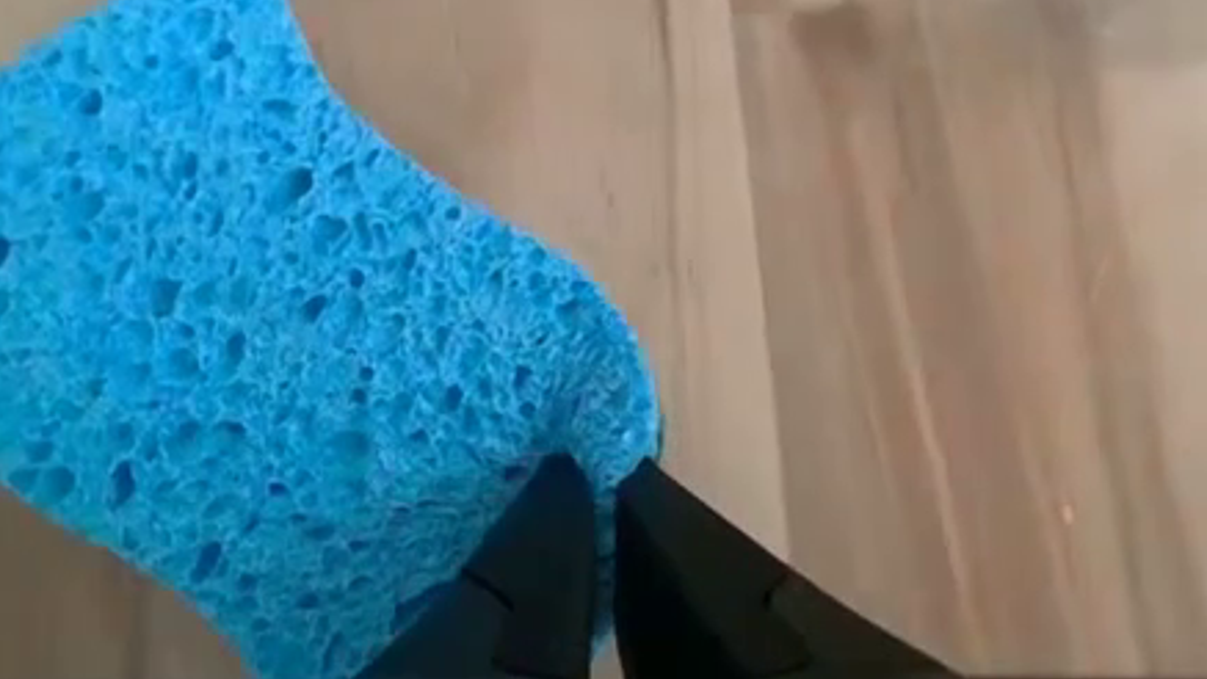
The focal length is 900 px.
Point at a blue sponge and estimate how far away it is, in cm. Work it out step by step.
Pixel: (249, 351)
Endpoints: (42, 507), (410, 160)
Size in the image = sqrt((410 - 42)**2 + (507 - 160)**2) = 506 px
Physical size ~ 6.1 cm
Depth = focal length * physical size / size in the image = 900 * 6.1 / 506 = 10.8 cm
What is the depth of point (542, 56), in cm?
14.6
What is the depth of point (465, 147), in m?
0.143
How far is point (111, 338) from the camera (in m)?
0.108
